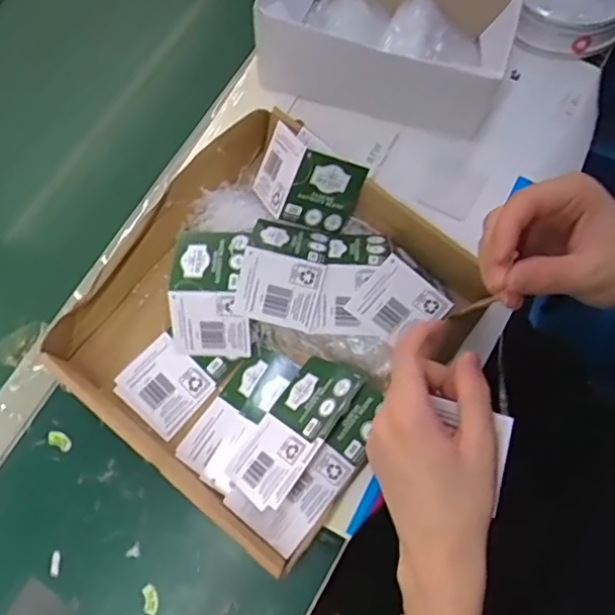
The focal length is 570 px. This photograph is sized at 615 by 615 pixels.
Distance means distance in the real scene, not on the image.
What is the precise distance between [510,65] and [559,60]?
48mm

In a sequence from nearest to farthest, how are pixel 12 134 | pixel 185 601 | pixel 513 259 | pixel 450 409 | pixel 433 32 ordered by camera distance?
pixel 513 259 → pixel 450 409 → pixel 185 601 → pixel 433 32 → pixel 12 134

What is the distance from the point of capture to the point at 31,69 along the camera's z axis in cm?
76.2

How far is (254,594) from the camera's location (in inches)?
18.65

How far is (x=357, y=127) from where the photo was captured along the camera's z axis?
2.012 feet

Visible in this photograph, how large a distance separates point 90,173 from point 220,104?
1.094 feet

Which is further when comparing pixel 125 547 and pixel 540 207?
pixel 125 547

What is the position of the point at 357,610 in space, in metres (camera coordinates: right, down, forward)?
(0.056, 0.339, 0.637)

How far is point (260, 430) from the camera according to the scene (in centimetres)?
49.6

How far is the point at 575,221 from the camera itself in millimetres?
342

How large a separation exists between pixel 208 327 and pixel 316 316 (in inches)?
3.85

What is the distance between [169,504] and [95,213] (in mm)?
544

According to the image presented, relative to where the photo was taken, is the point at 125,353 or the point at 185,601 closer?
the point at 185,601

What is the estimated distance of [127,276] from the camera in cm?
52.5

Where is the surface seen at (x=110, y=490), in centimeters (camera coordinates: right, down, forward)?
(-17.3, 16.0, 50.0)

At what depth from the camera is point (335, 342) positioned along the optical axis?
1.666 ft

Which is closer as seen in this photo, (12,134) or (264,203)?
(264,203)

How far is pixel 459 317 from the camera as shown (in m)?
0.492

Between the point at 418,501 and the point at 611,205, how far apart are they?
0.211 m

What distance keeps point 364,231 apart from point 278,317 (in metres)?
0.125

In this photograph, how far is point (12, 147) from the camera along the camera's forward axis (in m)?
0.802

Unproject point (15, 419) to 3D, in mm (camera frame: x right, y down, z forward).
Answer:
(-264, 101, 516)

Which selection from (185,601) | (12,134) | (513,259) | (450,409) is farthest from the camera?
(12,134)
